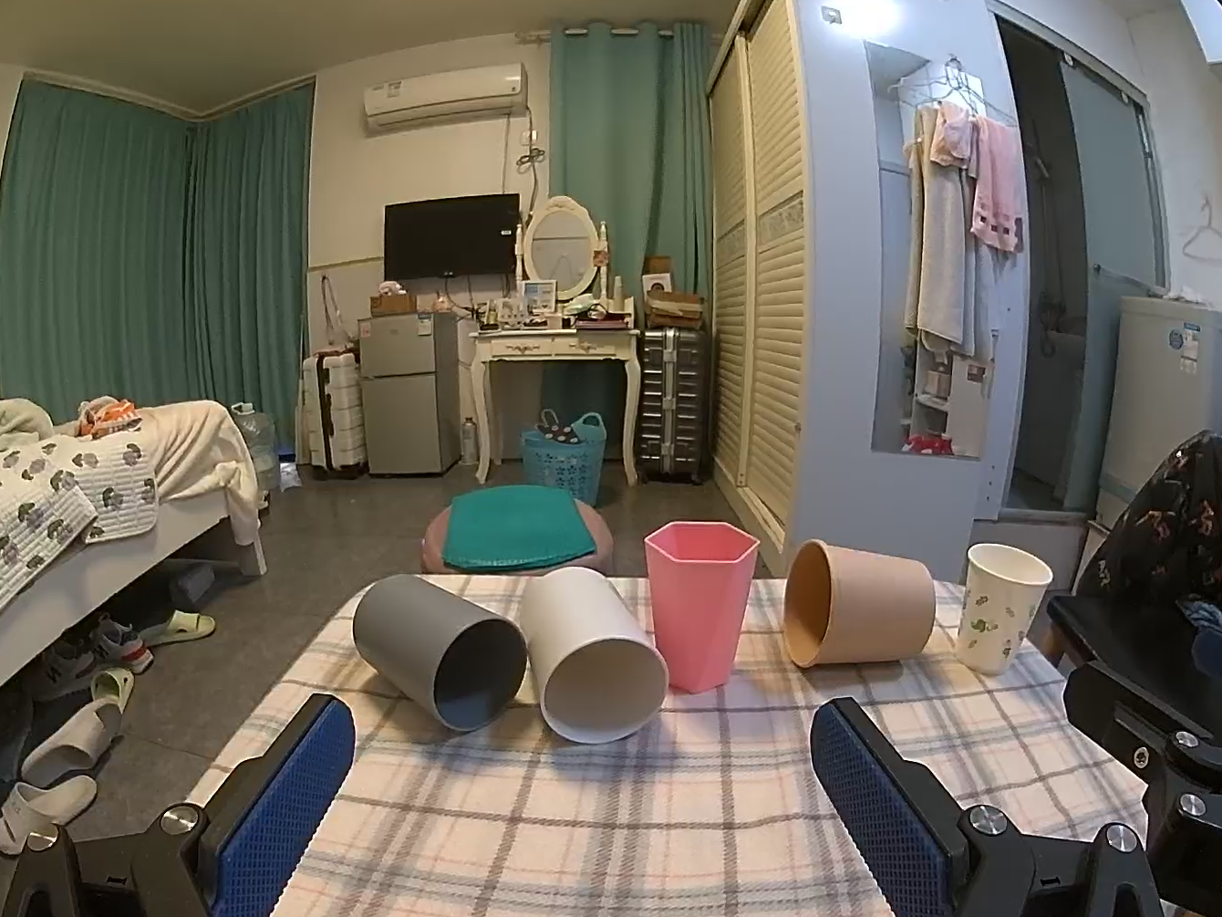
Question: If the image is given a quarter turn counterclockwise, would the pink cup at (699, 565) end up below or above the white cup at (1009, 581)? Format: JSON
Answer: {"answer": "below"}

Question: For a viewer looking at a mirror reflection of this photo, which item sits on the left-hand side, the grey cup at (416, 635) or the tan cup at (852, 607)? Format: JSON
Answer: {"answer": "the tan cup"}

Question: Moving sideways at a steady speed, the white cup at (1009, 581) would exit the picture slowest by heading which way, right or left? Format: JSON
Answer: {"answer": "left"}

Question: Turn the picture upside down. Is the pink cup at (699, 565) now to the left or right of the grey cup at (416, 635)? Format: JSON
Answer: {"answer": "left"}

